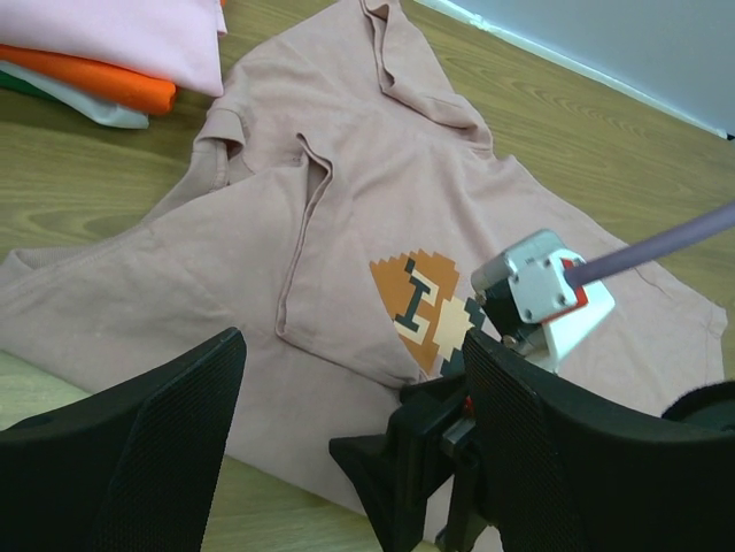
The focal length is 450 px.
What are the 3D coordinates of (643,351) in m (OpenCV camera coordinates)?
(0.286, 0.073, 0.466)

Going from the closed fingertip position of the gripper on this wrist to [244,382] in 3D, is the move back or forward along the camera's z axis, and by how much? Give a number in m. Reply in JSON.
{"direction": "forward", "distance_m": 0.129}

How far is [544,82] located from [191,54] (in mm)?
433

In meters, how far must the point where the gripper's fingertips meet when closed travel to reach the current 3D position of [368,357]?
0.175

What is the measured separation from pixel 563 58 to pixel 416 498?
0.593 meters

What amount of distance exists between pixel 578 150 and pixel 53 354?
542mm

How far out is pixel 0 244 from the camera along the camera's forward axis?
0.247m

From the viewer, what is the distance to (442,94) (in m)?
0.443

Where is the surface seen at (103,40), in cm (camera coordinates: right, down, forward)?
(-14.0, -12.6, 23.3)

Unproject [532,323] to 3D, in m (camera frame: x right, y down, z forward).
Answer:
(0.059, 0.015, 0.165)

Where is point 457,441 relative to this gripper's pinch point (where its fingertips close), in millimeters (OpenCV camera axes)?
(41, 44, 28)

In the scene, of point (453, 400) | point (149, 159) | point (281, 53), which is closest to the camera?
point (453, 400)

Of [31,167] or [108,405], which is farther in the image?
[31,167]

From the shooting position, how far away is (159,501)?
92mm

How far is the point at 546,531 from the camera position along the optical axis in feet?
0.269

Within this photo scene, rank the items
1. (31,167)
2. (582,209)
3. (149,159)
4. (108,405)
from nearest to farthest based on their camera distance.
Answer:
(108,405) → (31,167) → (149,159) → (582,209)

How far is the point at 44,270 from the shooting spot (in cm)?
24.8

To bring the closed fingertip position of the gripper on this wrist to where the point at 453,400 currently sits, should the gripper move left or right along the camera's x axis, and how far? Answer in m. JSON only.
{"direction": "right", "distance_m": 0.041}

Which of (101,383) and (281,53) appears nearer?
(101,383)

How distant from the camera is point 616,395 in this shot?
1.401 feet

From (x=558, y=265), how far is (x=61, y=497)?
0.155 metres

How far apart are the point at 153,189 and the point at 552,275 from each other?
0.254 m

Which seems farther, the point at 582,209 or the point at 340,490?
the point at 582,209

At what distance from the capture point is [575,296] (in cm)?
15.9

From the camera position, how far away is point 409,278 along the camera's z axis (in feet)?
1.184

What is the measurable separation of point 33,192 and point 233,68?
16.6cm

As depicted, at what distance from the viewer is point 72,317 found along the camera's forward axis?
247 mm
